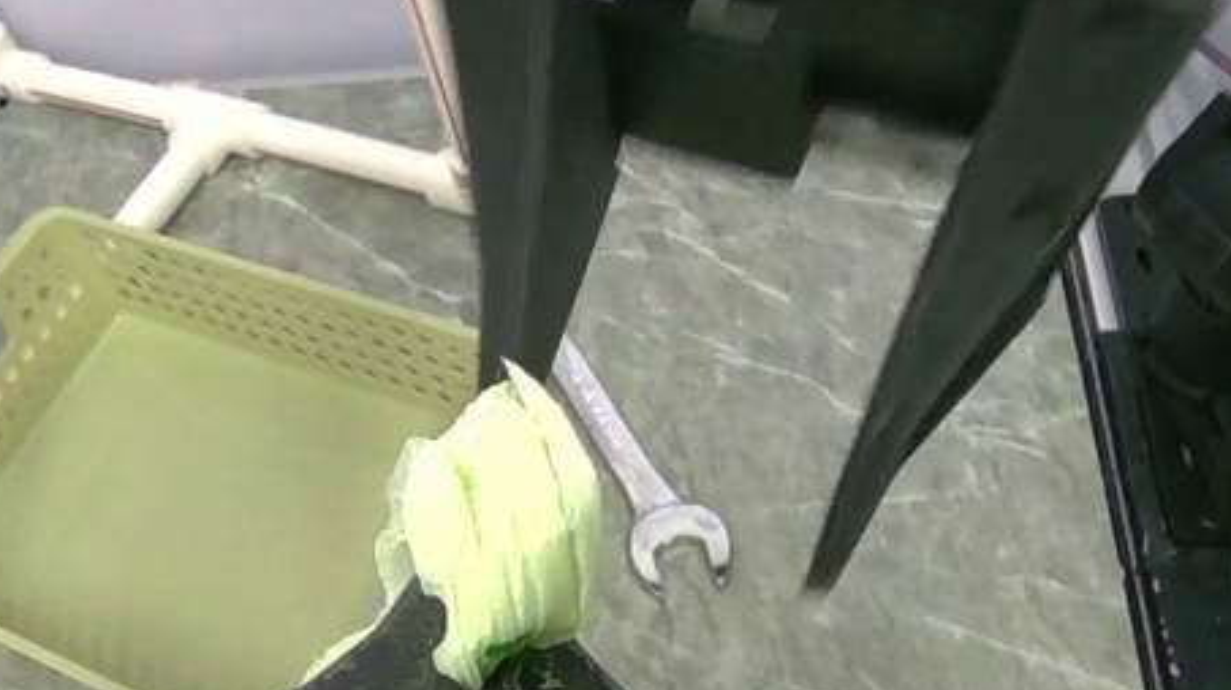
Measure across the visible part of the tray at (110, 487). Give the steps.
True size: about 21.9 cm
Opposite edges: (38, 658), (230, 256)
Size in the image = sqrt((230 - 38)^2 + (658 - 256)^2) = 445 px
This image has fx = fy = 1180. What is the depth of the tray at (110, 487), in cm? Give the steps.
Depth = focal length * true size / size in the image = 1180 * 21.9 / 445 = 58.1 cm
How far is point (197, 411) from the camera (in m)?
0.635
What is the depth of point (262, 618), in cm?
56.5
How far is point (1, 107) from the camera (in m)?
0.797
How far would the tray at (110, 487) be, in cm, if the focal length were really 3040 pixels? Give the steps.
Depth = focal length * true size / size in the image = 3040 * 21.9 / 445 = 149.6 cm
